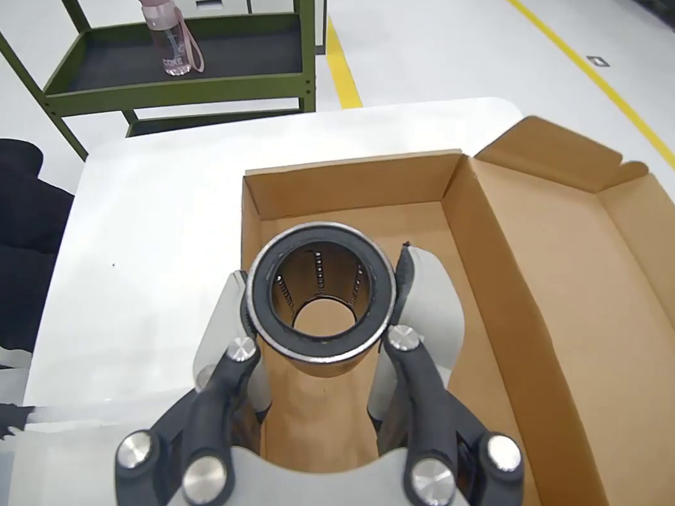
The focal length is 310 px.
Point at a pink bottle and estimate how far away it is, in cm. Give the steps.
Pixel: (167, 23)
Edges: (150, 31), (182, 18)
Size in the image = sqrt((182 - 150)^2 + (31 - 18)^2) = 35 px
Actual size ≈ 8.3 cm
Distance = focal length * actual size / size in the image = 310 * 8.3 / 35 = 73.5 cm
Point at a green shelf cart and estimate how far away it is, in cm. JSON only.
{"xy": [233, 88], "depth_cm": 70.0}
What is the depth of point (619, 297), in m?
0.25
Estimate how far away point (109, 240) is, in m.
0.33
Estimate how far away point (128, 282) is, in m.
0.31
